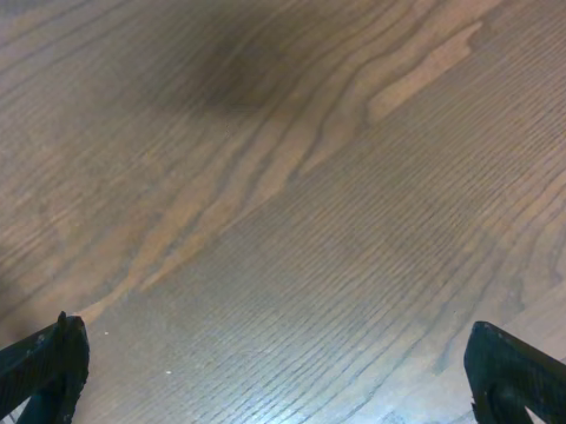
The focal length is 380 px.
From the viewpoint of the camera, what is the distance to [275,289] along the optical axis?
289mm

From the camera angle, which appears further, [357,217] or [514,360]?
[357,217]

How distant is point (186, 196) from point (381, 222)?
0.495 ft

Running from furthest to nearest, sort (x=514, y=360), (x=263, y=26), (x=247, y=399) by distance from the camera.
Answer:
(x=263, y=26), (x=247, y=399), (x=514, y=360)

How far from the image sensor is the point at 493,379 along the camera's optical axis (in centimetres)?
8.4

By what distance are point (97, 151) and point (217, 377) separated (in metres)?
0.199

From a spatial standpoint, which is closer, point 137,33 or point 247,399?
point 247,399

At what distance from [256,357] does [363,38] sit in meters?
0.263

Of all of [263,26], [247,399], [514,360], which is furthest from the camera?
[263,26]

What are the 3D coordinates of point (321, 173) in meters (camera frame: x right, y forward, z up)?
(0.029, 0.297, 0.030)

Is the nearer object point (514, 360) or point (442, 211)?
point (514, 360)

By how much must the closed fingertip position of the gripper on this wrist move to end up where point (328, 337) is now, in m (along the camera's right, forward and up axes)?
(0.036, 0.190, -0.059)

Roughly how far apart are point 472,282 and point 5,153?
37.9 cm

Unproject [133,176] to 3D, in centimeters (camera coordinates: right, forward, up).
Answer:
(-11.8, 29.9, 2.8)

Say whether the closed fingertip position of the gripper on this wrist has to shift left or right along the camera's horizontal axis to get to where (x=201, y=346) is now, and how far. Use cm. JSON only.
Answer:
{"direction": "left", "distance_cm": 6.0}

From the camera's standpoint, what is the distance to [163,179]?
0.978 feet

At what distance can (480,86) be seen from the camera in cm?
30.2

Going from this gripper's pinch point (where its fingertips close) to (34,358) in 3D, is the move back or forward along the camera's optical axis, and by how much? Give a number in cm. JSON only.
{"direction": "back", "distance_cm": 1.9}

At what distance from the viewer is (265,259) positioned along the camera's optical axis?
0.954 ft

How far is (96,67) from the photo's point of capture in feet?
1.010

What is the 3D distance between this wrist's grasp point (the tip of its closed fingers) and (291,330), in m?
0.199

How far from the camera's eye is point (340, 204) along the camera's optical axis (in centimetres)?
29.4

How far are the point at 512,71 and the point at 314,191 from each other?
0.184m

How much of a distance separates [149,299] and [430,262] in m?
0.215

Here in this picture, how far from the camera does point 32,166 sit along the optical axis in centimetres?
30.1

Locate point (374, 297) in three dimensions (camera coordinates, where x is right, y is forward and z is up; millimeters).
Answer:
(68, 287, -64)

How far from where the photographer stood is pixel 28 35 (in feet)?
1.021
